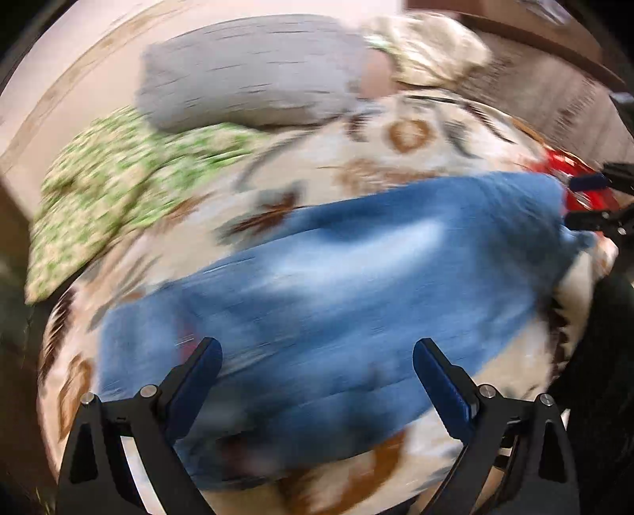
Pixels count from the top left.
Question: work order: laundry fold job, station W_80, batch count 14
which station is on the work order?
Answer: W_80

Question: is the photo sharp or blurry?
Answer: a bit blurry

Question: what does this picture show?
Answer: dark gripper jaws are over a piece of blue denim-like cloth spread on a patterned blanket, with a grey pillow and a green patterned cloth behind it.

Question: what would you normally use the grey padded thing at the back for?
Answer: resting your head on

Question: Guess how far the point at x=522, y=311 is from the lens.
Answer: Approximately 17.2 cm.

